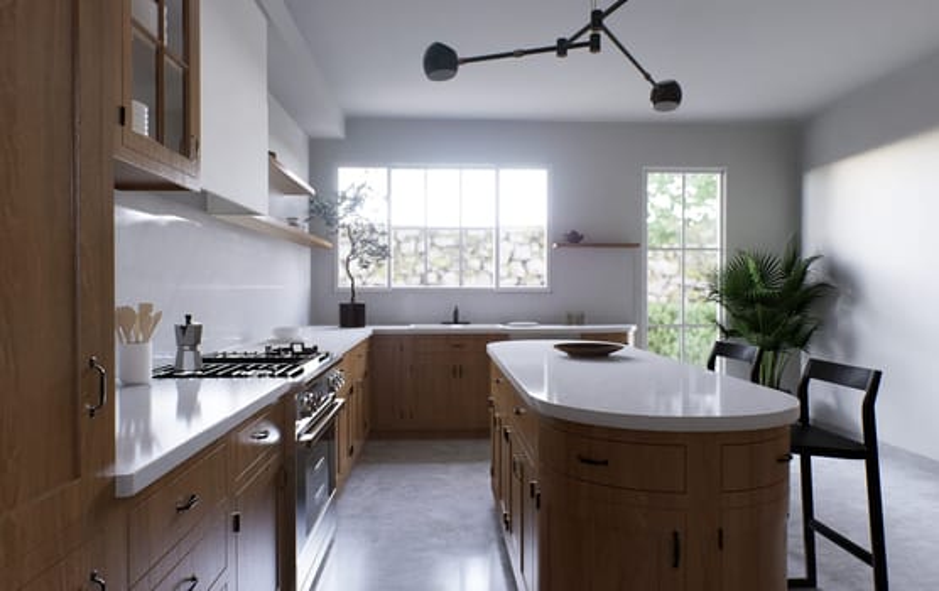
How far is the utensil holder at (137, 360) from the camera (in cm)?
186.6
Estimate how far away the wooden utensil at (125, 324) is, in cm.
187.5
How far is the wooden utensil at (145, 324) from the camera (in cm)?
191.1
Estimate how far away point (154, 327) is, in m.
1.931
